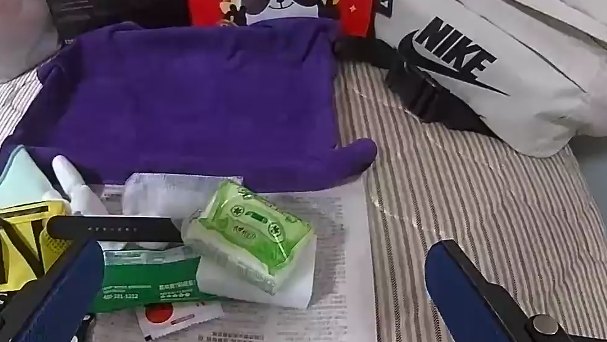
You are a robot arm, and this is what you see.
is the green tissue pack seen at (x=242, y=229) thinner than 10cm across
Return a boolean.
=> true
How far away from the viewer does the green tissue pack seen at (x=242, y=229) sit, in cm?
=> 24.0cm
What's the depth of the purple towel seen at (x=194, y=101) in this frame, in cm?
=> 40.9cm
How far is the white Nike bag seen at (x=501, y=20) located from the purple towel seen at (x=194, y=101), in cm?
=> 33.2cm
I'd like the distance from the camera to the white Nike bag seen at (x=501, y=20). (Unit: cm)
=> 30.2cm
